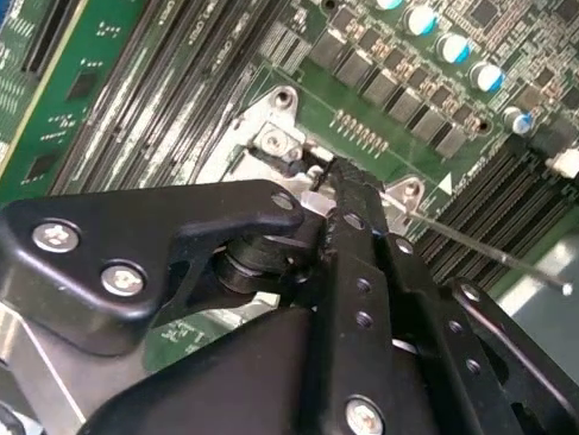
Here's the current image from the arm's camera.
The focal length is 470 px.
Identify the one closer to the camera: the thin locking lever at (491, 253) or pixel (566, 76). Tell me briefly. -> Pixel (566, 76) is nearer.
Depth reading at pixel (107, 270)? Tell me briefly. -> 2.7 inches, roughly.
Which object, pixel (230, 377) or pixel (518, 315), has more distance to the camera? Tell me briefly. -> Pixel (518, 315) is the more distant one.
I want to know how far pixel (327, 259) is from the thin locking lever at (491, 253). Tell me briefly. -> Just about 4.2 inches.
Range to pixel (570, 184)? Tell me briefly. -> Close to 6.0 inches.
